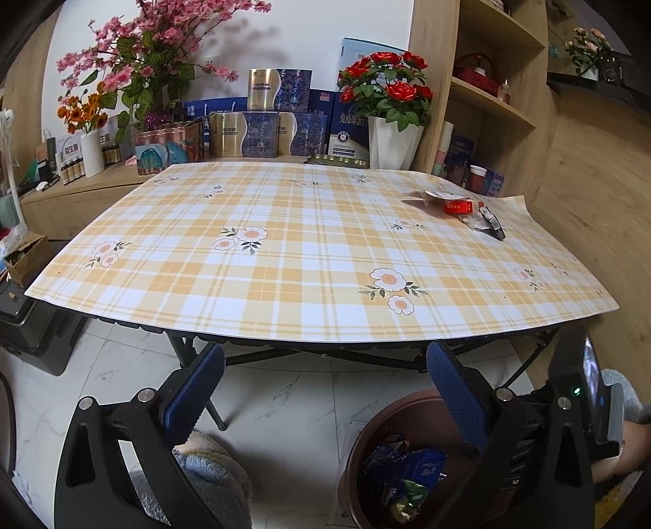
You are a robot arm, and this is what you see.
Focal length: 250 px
(1) farther from camera: the spot at pixel 247,73 or the spot at pixel 380,85?
Options: the spot at pixel 247,73 | the spot at pixel 380,85
Solution: the spot at pixel 247,73
(2) farther from camera: the spot at pixel 438,208 or the spot at pixel 418,395?
Options: the spot at pixel 438,208 | the spot at pixel 418,395
Solution: the spot at pixel 438,208
(3) Can you measure the spot at pixel 247,73 to the spot at pixel 418,395?
Options: 115.0 cm | 232.7 cm
Solution: 115.0 cm
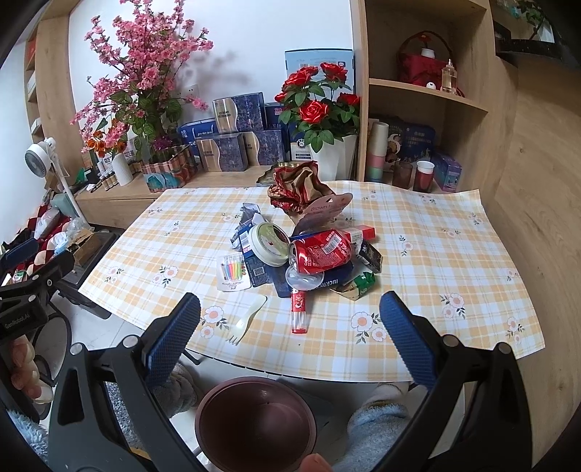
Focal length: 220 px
(4) farther from camera: the spot at pixel 108,305 or the spot at pixel 256,412?
Options: the spot at pixel 108,305 | the spot at pixel 256,412
Solution: the spot at pixel 256,412
(5) farther from camera: the spot at pixel 287,330 or the spot at pixel 248,390?
Options: the spot at pixel 248,390 | the spot at pixel 287,330
Solution: the spot at pixel 248,390
(6) Can you measure the spot at pixel 287,330 to the spot at pixel 108,305?
Options: 95.1 cm | 20.3 cm | 43.9 cm
Solution: 43.9 cm
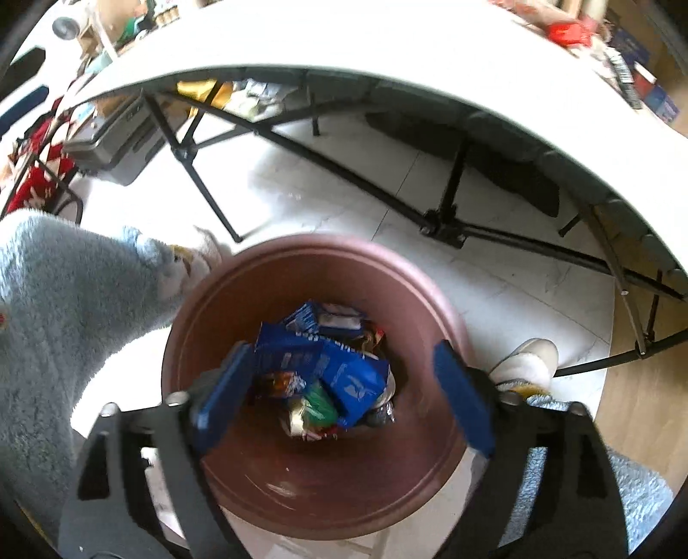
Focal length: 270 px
(7) farther from camera: the spot at pixel 562,247 or the spot at pixel 297,170?
Options: the spot at pixel 562,247 | the spot at pixel 297,170
Solution: the spot at pixel 297,170
(8) farther from camera: the spot at pixel 406,94 or the spot at pixel 378,156?
Options: the spot at pixel 378,156 | the spot at pixel 406,94
Solution: the spot at pixel 378,156
(9) Can you measure the spot at pixel 562,309 to the spot at pixel 206,440?
Options: 149.6 cm | 584.8 cm | 75.7 cm | 295.8 cm
Solution: 75.7 cm
